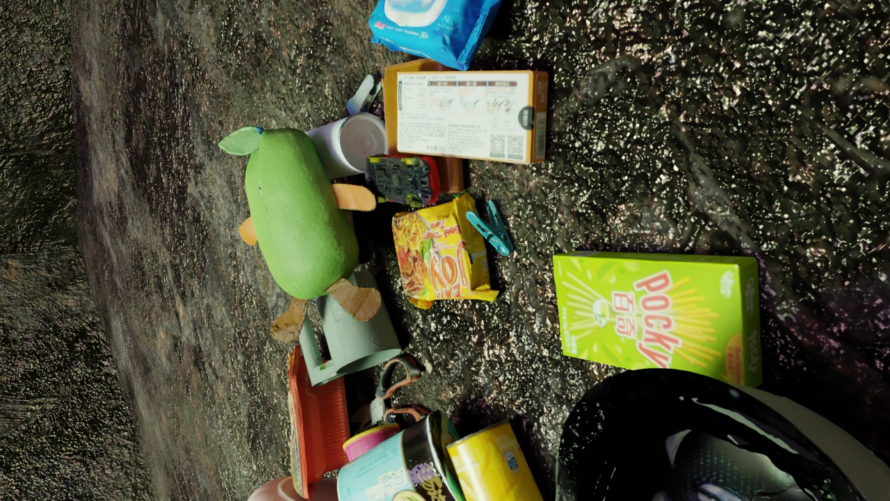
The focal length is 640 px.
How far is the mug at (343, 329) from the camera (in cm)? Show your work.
Endpoints: (299, 344), (388, 312)
Actual size ≈ 11.5 cm
Apparent size = sqrt((388 - 299)^2 + (344 - 312)^2) = 95 px
Depth = focal length * actual size / apparent size = 640 * 11.5 / 95 = 77.5 cm
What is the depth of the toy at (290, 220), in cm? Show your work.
Endpoints: (240, 129), (297, 339)
Actual size ≈ 24.5 cm
Apparent size = sqrt((297 - 240)^2 + (339 - 129)^2) = 218 px
Depth = focal length * actual size / apparent size = 640 * 24.5 / 218 = 71.9 cm
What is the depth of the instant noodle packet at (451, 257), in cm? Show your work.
Endpoints: (463, 192), (491, 301)
Actual size ≈ 11.3 cm
Apparent size = sqrt((491 - 463)^2 + (301 - 192)^2) = 113 px
Depth = focal length * actual size / apparent size = 640 * 11.3 / 113 = 64.0 cm
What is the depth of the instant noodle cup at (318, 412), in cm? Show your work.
Endpoints: (299, 345), (306, 498)
Actual size ≈ 20.8 cm
Apparent size = sqrt((306 - 299)^2 + (498 - 345)^2) = 153 px
Depth = focal length * actual size / apparent size = 640 * 20.8 / 153 = 87.0 cm
